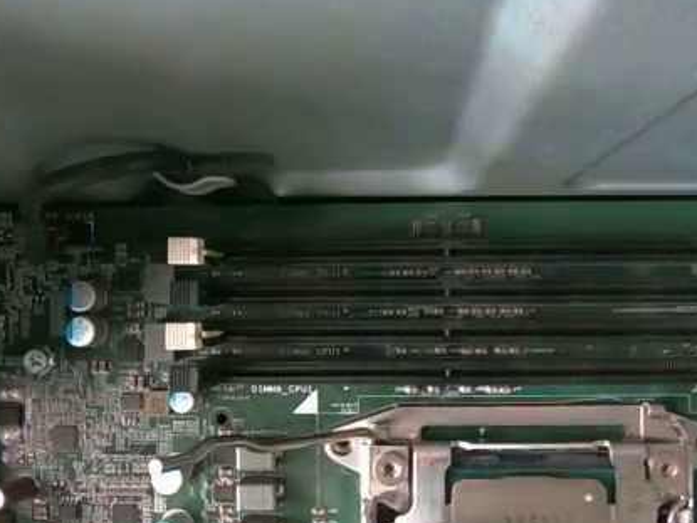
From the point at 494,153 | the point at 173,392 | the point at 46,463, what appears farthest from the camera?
the point at 46,463

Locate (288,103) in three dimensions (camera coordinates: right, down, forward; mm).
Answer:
(-10, -26, 110)

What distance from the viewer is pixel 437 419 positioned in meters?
0.170

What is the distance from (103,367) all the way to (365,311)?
0.071 m

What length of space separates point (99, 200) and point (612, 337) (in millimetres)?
139

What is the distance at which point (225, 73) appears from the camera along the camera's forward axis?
9.6 cm

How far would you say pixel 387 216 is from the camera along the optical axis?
17.5 centimetres

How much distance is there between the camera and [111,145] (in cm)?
13.8

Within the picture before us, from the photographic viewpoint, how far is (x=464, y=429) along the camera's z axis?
169 millimetres

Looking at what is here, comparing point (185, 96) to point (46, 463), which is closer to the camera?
point (185, 96)

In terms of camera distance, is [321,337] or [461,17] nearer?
[461,17]

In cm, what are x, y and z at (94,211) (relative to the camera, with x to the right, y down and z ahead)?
(-6.8, -1.3, 18.2)

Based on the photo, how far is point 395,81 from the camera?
9.7 cm

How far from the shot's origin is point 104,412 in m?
0.179

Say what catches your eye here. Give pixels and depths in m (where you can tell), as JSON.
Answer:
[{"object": "thin wire locking lever", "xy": [264, 444]}, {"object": "case wall", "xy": [348, 58], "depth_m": 0.088}]

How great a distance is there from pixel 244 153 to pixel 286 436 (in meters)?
0.074

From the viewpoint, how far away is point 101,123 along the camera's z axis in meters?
0.121
